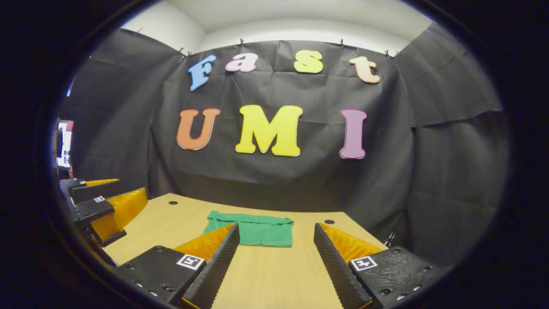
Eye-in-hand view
In this image, the depth of the spot at (197, 169) is roughly 822 millimeters.
In this image, the depth of the spot at (243, 184) is roughly 799 millimeters.
In this image, the depth of the spot at (358, 120) is roughly 719 millimeters.
In this image, the depth of the spot at (299, 64) is roughly 853 millimeters.
In this image, the depth of the spot at (316, 96) is roughly 814 millimeters.
In this image, the depth of the spot at (165, 126) is roughly 848 millimeters.
From where the picture was taken, the spot at (366, 170) is about 732 millimeters away.
As the crow flies, the spot at (299, 64) to the spot at (165, 126) is 1029 millimeters.
